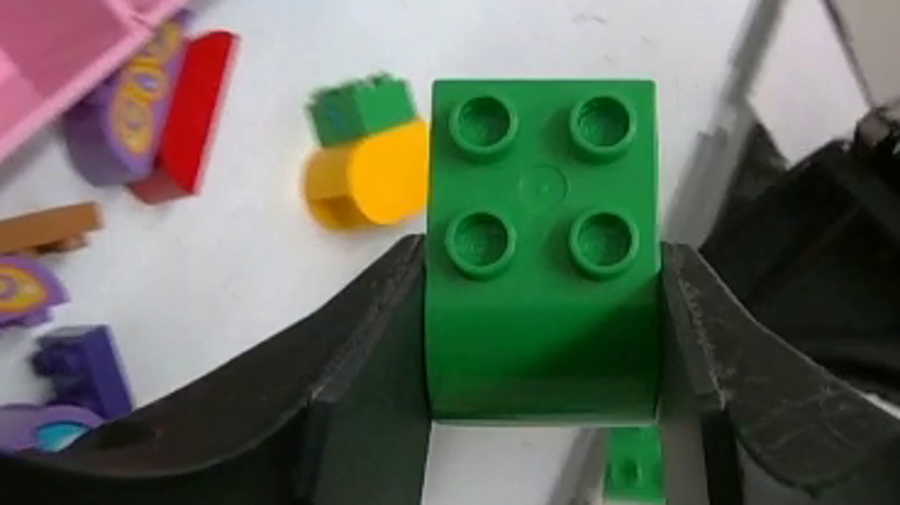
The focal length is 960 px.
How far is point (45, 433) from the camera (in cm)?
28.3
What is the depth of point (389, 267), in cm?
13.1
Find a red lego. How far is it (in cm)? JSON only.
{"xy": [206, 62], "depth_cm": 34.4}
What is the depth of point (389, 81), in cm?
41.6
